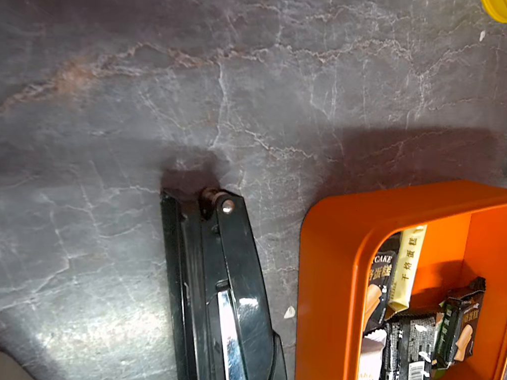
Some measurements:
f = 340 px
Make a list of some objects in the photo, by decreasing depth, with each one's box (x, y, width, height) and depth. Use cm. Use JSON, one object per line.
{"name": "black snack packet", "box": [433, 277, 52, 93], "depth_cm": 29.0}
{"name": "black snack packet", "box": [364, 233, 37, 100], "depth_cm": 21.5}

